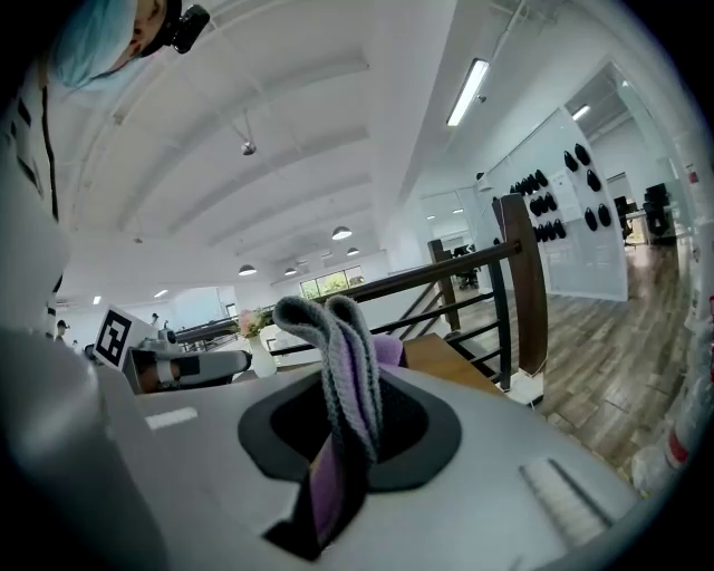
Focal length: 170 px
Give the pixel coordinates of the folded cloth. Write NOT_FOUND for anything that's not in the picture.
column 345, row 369
